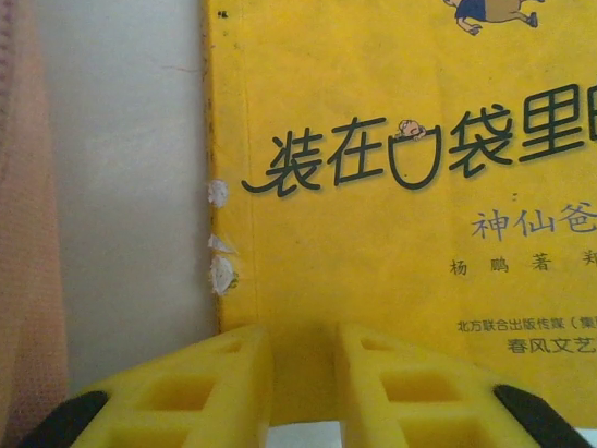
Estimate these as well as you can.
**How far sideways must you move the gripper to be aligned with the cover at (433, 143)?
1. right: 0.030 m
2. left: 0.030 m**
1.

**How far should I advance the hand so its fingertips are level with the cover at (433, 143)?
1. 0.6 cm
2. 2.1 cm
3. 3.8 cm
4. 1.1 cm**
2.

